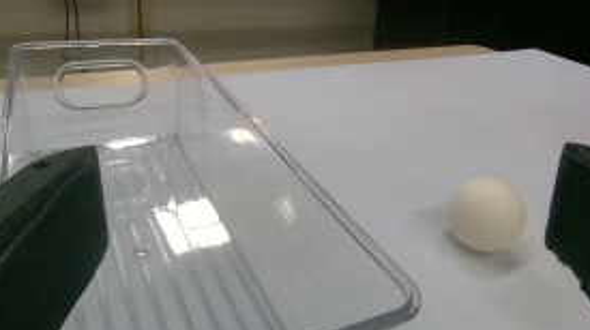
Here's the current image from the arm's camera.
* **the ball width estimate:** 0.04 m.
